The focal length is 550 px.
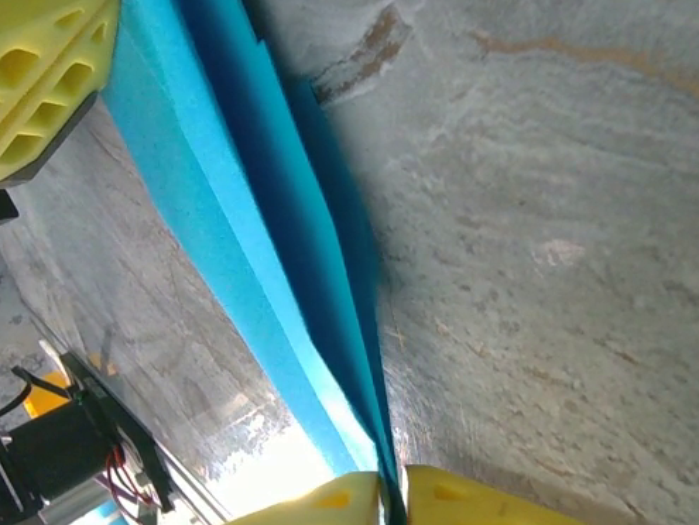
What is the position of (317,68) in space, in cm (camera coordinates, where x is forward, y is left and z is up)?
(8.8, 0.5, 3.0)

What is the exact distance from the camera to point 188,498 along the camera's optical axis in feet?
1.138

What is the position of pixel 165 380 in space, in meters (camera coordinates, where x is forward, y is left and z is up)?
(0.260, 0.085, -0.055)

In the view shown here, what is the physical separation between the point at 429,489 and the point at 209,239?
3.46 inches

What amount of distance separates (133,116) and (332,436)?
9.9cm

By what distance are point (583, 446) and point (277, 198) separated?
0.067m

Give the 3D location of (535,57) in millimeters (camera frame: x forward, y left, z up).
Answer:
(59, -20, 22)

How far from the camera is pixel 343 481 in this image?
0.273 feet

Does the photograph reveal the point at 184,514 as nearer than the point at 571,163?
No

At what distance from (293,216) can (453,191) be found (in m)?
0.037

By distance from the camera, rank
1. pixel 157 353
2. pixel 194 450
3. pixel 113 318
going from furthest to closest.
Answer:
pixel 113 318 → pixel 194 450 → pixel 157 353

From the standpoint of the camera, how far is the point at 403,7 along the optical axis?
0.231 feet

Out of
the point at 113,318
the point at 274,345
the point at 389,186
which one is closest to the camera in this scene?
the point at 389,186

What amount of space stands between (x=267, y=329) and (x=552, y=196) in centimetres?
8.7

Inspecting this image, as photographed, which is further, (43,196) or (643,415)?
(43,196)

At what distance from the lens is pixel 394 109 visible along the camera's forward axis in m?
0.078

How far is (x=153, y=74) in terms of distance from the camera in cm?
13.1

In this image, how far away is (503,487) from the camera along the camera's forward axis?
9.2cm

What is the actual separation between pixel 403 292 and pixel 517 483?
0.037 meters

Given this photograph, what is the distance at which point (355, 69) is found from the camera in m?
0.081

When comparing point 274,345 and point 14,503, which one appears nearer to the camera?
point 274,345

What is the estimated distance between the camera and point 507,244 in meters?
0.071

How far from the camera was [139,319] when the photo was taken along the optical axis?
250 mm
